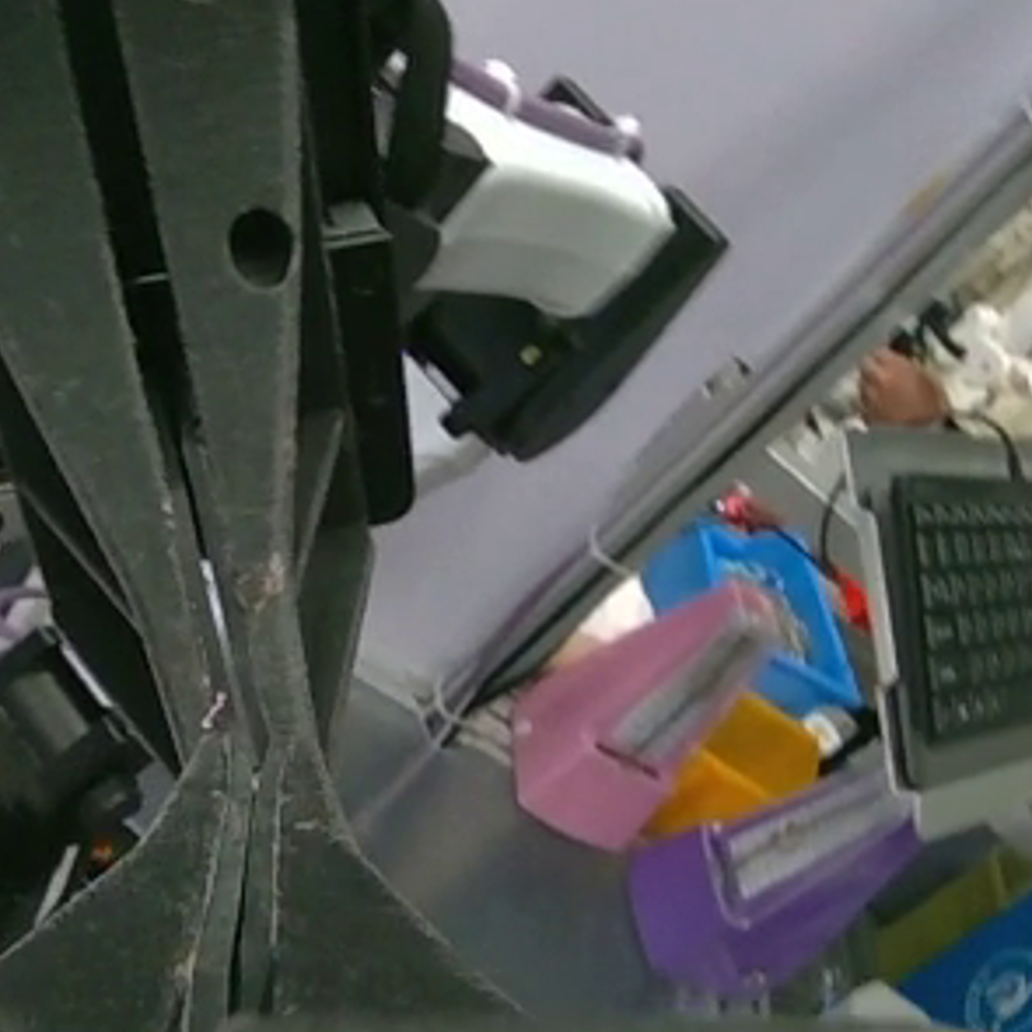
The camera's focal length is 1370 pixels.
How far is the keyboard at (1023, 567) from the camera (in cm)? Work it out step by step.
Physical span ≈ 13.2 cm
Opposite edges: (1023, 481), (1023, 725)
Span in the image = 725 - 481 = 244 px
Depth = focal length * physical span / span in the image = 1370 * 13.2 / 244 = 74.1 cm
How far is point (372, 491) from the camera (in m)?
0.217
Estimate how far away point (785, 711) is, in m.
1.077
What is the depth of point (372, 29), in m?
0.192
